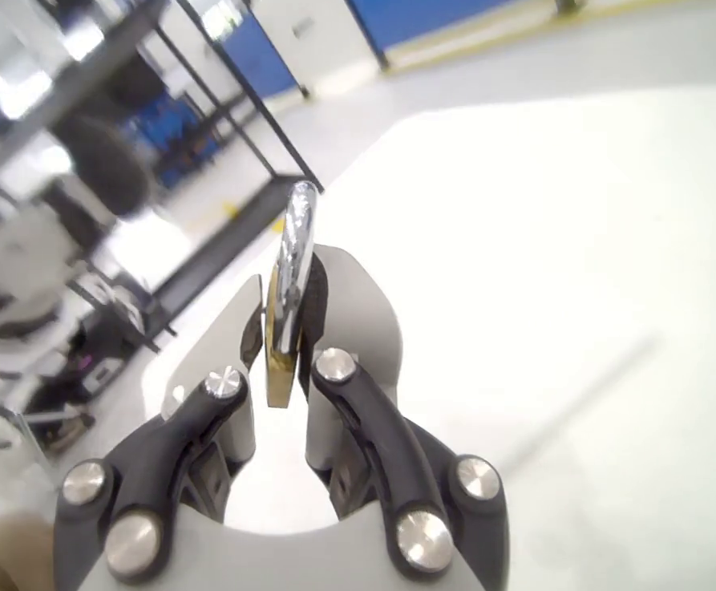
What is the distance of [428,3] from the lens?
2.349 metres

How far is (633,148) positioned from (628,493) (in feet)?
0.887

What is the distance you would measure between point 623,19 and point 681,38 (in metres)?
0.369

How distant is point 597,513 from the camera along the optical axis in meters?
0.195

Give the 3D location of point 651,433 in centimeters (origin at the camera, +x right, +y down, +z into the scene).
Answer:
(14.2, 6.7, 20.5)

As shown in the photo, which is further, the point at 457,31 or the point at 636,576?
the point at 457,31

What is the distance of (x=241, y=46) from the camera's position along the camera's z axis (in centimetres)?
355.0

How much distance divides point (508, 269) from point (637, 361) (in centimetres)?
11.1

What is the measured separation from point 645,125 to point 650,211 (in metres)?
0.106

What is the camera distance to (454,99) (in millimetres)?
2056

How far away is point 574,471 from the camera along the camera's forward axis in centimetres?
21.0

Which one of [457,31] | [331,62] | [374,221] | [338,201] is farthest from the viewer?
[331,62]

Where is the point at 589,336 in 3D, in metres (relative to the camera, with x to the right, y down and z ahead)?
(0.139, 0.024, 0.253)

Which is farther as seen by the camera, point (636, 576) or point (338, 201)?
point (338, 201)

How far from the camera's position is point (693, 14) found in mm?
1373

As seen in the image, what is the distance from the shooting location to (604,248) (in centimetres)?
28.8

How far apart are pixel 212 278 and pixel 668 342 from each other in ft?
3.776

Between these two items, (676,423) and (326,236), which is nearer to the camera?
(676,423)

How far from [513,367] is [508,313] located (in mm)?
45

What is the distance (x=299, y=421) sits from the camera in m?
0.323

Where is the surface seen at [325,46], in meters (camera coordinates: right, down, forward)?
(-0.255, -2.074, 3.076)

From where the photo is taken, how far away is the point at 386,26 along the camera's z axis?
104.87 inches

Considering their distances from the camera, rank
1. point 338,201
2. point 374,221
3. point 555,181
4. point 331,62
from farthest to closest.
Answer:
point 331,62 → point 338,201 → point 374,221 → point 555,181
